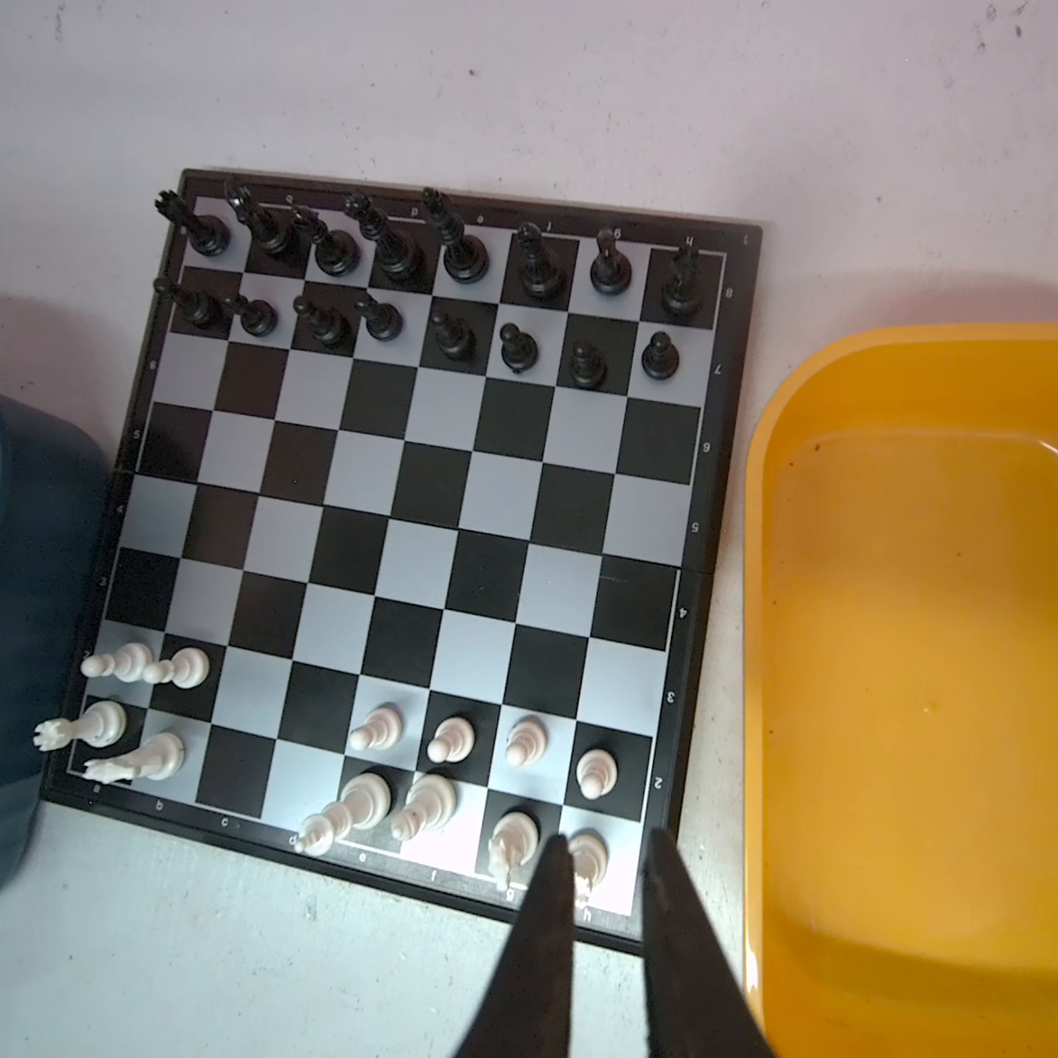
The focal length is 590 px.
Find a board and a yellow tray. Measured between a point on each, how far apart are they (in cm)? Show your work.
Board: pixel (418, 513), depth ≈ 25.9 cm
Yellow tray: pixel (1022, 641), depth ≈ 23.9 cm
Gap in the image plane ≈ 25.4 cm
Depth gap = 25.9 - 23.9 = 2.0 cm
Straight-line distance = √(gap in the image plane² + depth gap²) = √(25.4² + 2.0²) = 25.5 cm
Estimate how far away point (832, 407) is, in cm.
23.2
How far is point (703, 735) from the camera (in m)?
0.25
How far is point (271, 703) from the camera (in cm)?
25.8
